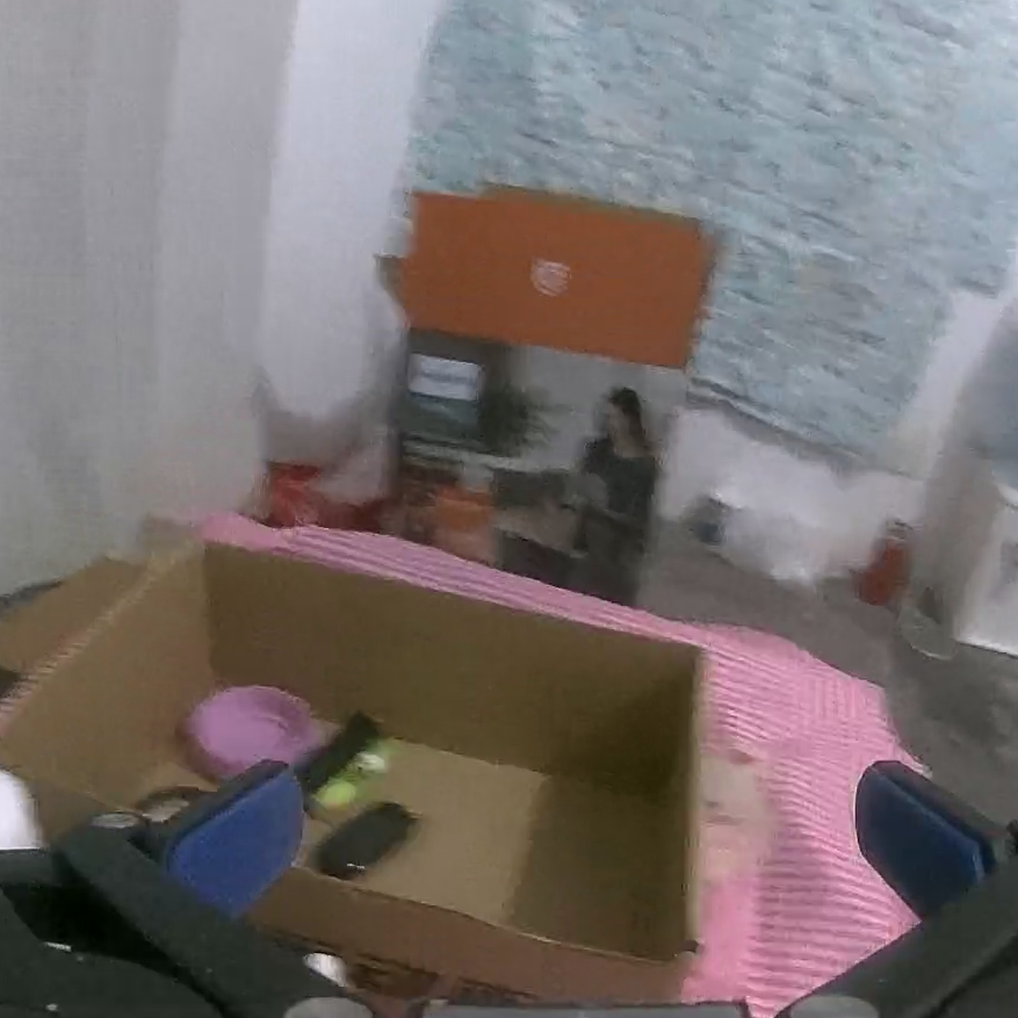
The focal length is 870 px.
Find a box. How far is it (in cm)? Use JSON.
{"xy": [553, 312], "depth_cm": 120.6}
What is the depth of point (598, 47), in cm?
159.6
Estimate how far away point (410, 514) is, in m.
1.38
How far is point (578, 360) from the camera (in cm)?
123.6
